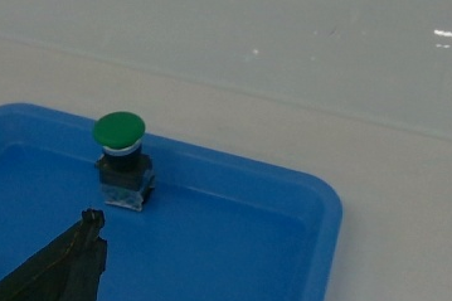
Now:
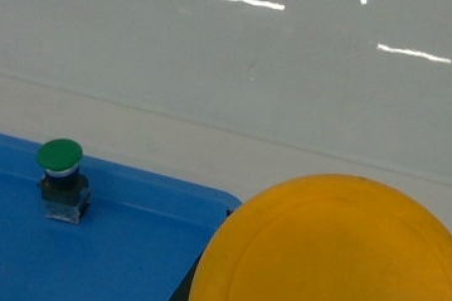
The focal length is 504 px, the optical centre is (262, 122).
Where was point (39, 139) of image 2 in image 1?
[96, 115]
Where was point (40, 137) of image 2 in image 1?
[98, 114]
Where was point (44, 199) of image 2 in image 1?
[103, 183]
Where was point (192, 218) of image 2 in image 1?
[271, 205]
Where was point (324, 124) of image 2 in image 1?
[417, 97]
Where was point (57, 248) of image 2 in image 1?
[118, 239]
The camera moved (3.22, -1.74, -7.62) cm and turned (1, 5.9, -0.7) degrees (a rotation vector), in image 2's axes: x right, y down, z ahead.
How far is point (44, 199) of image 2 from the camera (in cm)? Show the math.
Match in image 1: (103, 183)
Lens distortion: small
Without the rotation = (103, 183) rotated by (-1, -5.9, 0.7) degrees = (43, 192)
Parallax in y = 192 - 199 = -7 px, too small to triangulate
Estimated depth ≈ 45.1 cm
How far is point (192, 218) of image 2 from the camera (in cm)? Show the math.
Match in image 1: (271, 205)
Lens distortion: small
Without the rotation = (271, 205) rotated by (-1, -5.9, 0.7) degrees = (218, 214)
Parallax in x = 218 - 192 = 26 px
Pixels from centre = 218 - 262 = -44 px
Depth = (focal length × move right - pixels from centre × move ahead) / parallax = (504 × 3.22 - (-44) × (-7.62)) / 26 = (1622.88 - 335.28) / 26 = 1287.6 / 26 = 49.5 cm
